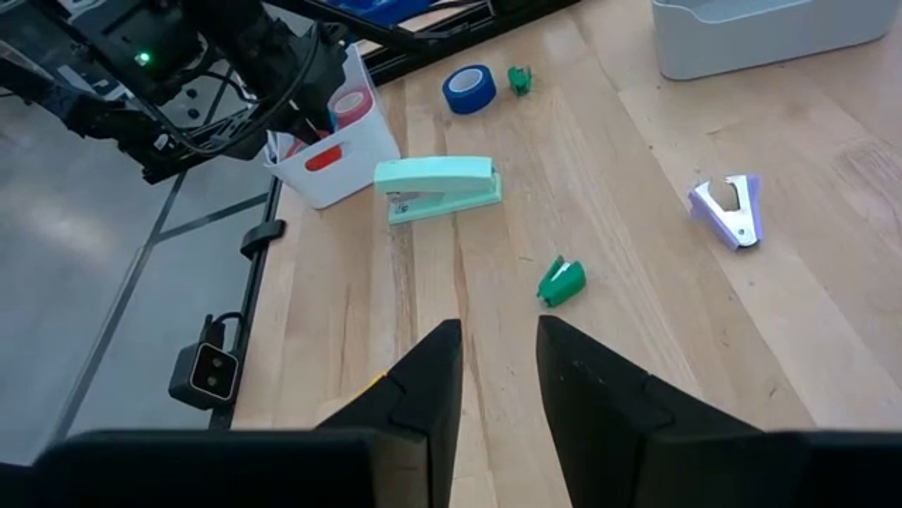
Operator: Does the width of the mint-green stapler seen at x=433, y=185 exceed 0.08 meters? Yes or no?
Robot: No.
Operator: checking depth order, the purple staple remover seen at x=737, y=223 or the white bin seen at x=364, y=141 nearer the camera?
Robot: The purple staple remover.
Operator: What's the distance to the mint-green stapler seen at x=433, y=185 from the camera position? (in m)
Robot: 0.426 meters.
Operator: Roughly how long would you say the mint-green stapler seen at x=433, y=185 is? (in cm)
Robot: 10.7 centimeters.
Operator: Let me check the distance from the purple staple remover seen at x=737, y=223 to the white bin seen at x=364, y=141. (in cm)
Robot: 35.1 centimeters.
